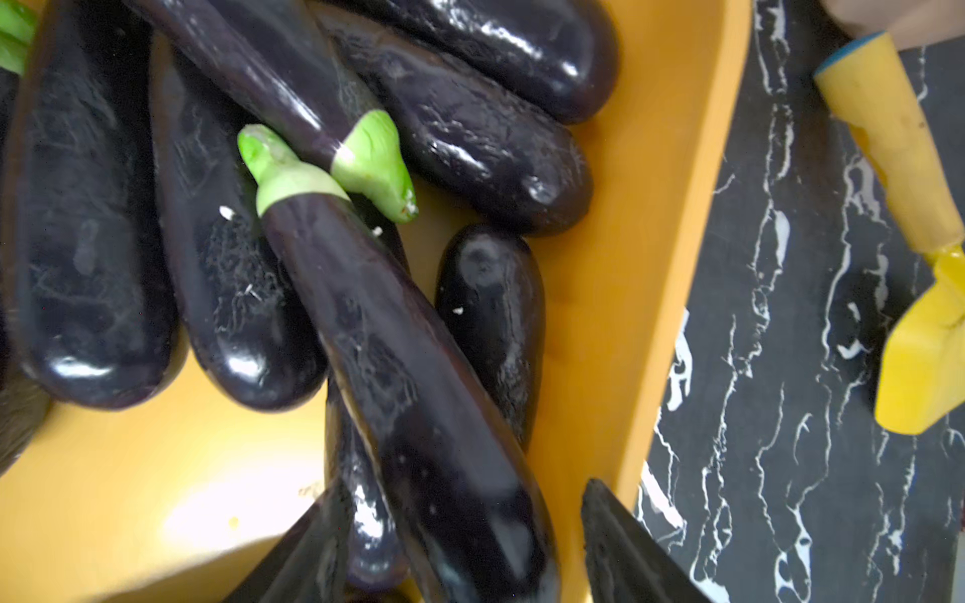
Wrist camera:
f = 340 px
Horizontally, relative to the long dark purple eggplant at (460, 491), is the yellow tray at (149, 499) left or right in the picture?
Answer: left
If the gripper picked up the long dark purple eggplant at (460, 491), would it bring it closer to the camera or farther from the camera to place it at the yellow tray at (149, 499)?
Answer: farther
